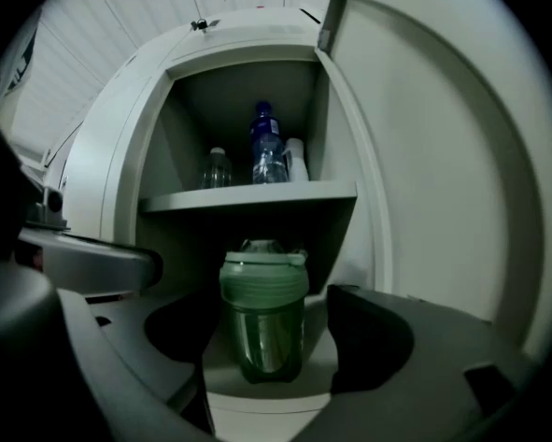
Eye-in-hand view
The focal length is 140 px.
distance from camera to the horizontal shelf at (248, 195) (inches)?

The camera is 5.9 inches from the horizontal shelf at (248, 195).

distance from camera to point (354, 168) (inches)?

The camera is 5.9 inches from point (354, 168).

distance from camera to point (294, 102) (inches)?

The camera is 10.2 inches from point (294, 102).

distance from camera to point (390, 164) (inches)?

The camera is 3.5 inches from point (390, 164).

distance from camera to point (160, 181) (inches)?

The camera is 7.3 inches from point (160, 181).

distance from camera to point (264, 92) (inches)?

The camera is 9.1 inches from point (264, 92).

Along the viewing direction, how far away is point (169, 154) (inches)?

It's about 7.9 inches away.

